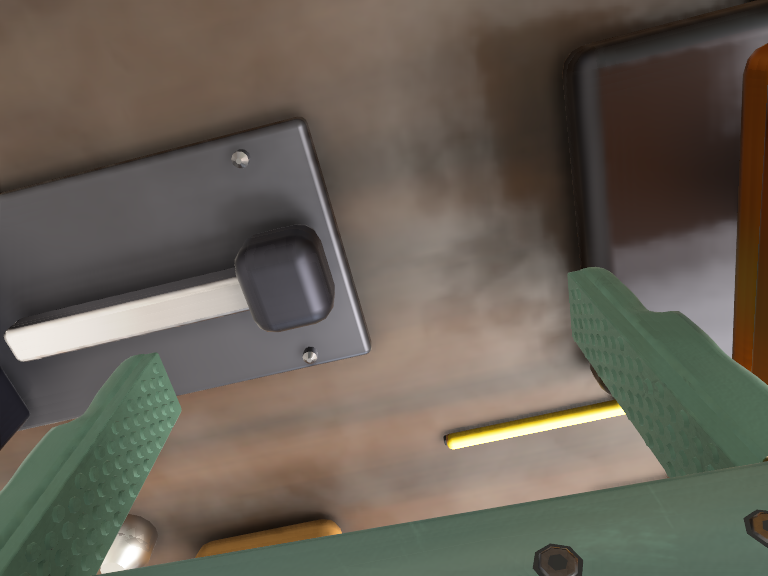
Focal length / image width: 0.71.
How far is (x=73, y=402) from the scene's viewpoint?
241mm

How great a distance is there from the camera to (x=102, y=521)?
114mm

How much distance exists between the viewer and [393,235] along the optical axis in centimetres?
22.2

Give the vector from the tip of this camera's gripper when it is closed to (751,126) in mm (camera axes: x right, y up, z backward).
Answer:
(69, 43, 55)

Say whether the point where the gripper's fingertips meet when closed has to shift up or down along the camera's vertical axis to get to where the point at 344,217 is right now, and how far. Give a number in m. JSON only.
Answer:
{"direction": "up", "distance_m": 0.043}

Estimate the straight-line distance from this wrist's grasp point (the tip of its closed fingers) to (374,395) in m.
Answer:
0.109

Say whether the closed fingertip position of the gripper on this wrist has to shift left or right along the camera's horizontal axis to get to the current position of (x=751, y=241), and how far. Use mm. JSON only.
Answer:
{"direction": "right", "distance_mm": 74}

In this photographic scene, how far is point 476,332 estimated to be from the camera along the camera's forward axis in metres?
0.243

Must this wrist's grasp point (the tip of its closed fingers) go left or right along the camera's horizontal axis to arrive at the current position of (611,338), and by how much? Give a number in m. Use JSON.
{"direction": "right", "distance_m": 0.053}

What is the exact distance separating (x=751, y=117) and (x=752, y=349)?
47mm

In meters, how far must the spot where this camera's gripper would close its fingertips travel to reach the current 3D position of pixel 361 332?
0.078

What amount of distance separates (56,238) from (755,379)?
22.1cm

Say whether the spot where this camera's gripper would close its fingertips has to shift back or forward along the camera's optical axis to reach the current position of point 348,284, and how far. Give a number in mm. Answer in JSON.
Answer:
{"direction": "forward", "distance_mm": 68}

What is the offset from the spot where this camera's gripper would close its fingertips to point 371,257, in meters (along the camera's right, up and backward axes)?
(0.000, 0.028, -0.074)

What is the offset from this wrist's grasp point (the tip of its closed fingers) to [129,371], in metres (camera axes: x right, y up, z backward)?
(-0.060, -0.006, 0.010)

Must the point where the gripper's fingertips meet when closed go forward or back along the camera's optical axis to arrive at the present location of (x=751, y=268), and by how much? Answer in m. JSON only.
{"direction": "back", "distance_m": 0.045}

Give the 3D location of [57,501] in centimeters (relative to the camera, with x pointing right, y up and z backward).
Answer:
(-6.0, -3.9, -10.2)

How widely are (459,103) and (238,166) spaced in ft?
0.270

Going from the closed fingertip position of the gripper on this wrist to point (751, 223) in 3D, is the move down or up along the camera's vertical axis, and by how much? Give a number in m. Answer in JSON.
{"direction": "up", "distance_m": 0.027}

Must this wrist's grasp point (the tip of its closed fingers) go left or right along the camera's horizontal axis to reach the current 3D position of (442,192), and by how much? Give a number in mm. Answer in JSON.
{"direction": "right", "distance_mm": 28}
